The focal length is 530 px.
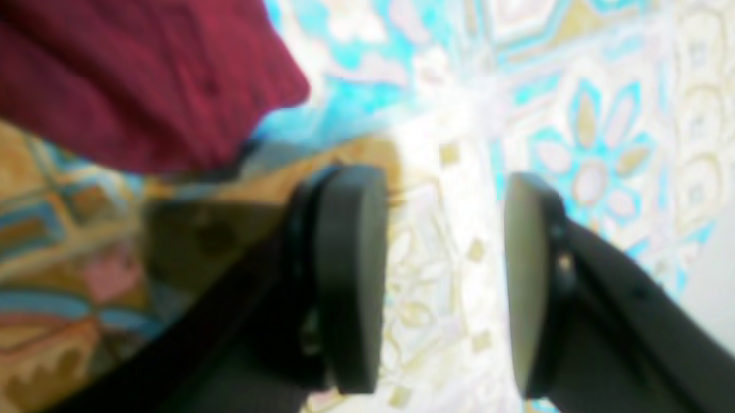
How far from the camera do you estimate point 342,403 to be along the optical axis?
157mm

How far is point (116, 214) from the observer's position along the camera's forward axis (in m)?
0.122

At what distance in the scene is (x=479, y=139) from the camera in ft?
0.514

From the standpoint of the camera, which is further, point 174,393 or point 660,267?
point 660,267

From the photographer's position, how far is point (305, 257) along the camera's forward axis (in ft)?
0.280

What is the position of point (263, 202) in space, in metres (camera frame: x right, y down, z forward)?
(-0.025, -0.001, 0.135)

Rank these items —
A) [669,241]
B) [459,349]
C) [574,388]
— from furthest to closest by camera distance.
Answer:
[669,241] > [459,349] > [574,388]

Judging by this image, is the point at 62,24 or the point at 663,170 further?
the point at 663,170

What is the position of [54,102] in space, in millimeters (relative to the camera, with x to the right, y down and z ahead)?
(-60, -20, 113)

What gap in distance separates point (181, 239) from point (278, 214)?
0.023 m

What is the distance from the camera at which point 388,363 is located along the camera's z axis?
16.0 cm

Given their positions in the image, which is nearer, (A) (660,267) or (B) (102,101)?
(B) (102,101)

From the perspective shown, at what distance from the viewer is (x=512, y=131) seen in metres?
0.161

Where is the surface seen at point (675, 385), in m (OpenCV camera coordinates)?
(0.036, 0.021, 0.056)

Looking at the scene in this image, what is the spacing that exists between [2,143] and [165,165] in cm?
2.8

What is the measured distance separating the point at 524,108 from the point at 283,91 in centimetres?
7.5

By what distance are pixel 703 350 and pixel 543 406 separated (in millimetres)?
149

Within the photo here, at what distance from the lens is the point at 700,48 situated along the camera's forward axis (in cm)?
18.8

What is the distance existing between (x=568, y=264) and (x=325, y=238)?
0.130 ft

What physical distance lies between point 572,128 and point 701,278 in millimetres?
115

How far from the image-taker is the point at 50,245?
0.118 m

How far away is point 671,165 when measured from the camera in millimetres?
196

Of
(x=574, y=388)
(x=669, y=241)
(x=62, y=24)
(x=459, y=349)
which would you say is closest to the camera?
(x=574, y=388)
